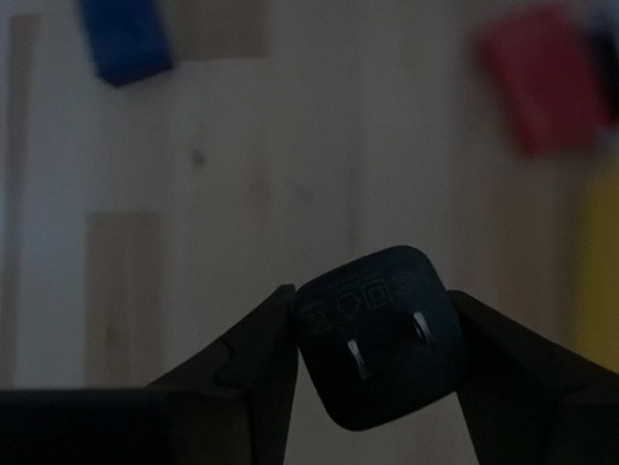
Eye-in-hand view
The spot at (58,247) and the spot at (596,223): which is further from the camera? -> Of the spot at (58,247) and the spot at (596,223), the more remote from the camera is the spot at (58,247).
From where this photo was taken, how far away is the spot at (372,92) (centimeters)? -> In this image, the depth of the spot at (372,92) is roughly 20 cm.
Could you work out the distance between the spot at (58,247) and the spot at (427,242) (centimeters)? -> The spot at (58,247) and the spot at (427,242) sit about 18 cm from each other.
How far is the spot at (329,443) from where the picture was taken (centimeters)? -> The distance from the camera to the spot at (329,443) is 19 cm.
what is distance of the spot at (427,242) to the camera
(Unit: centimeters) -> From where the picture was taken, the spot at (427,242) is about 19 cm away.
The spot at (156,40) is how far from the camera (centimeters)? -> The distance between the lens and the spot at (156,40) is 19 cm.
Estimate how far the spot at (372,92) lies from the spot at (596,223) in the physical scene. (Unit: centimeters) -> The spot at (596,223) and the spot at (372,92) are 11 cm apart.
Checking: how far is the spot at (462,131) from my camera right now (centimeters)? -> The spot at (462,131) appears at a camera distance of 19 cm.
